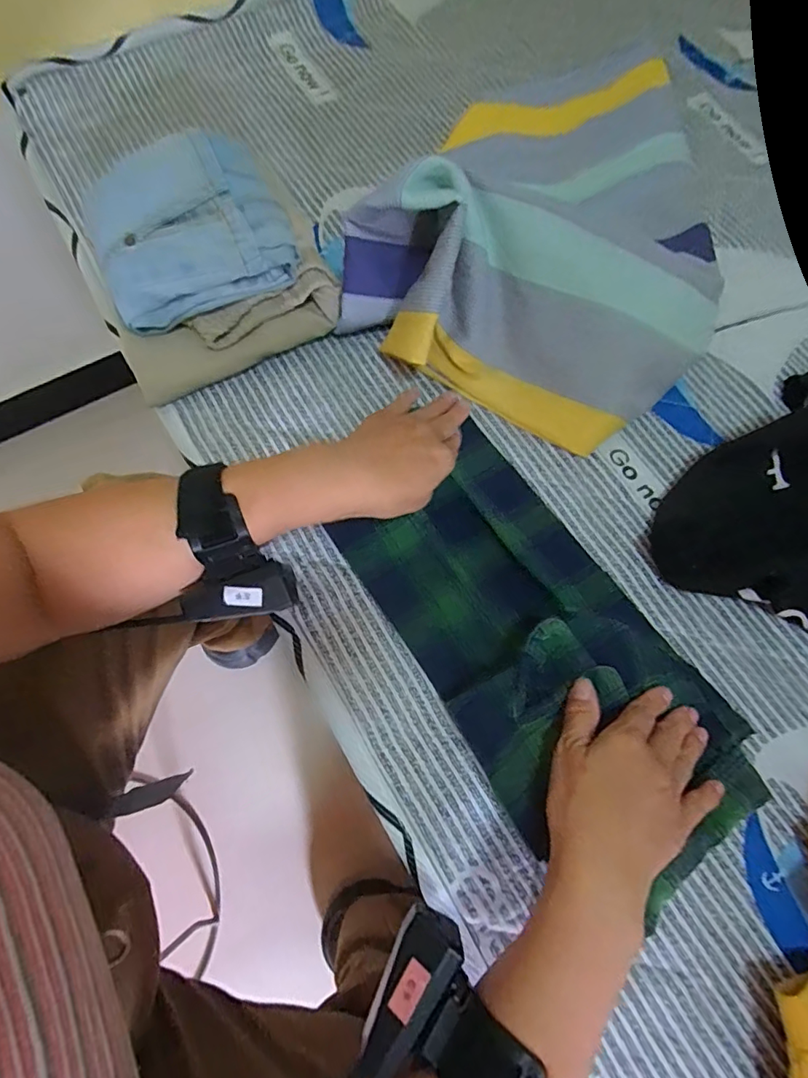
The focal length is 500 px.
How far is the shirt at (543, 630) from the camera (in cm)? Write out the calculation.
Endpoints: (327, 527), (668, 902)
Real size ~ 36.1 cm
Size in pixels = sqrt((668 - 327)**2 + (902 - 527)**2) = 507 px
Distance = focal length * real size / size in pixels = 500 * 36.1 / 507 = 35.6 cm
